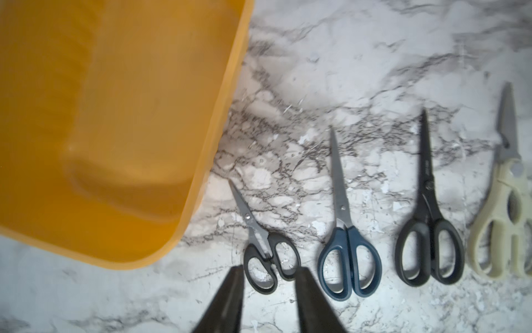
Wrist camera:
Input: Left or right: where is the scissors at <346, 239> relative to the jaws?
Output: Right.
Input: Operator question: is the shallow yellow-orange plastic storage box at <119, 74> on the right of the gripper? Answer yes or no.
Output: No.
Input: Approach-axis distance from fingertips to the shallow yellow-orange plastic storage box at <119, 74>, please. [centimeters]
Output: 14.5 cm.
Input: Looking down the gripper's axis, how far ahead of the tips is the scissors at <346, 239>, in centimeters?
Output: 7.9 cm.
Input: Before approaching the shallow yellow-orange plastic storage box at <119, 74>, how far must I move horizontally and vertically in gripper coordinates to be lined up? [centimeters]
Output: Left: 15.0 cm and up: 8.3 cm.
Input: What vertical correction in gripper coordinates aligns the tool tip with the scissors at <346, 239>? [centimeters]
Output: Down: 6.0 cm.
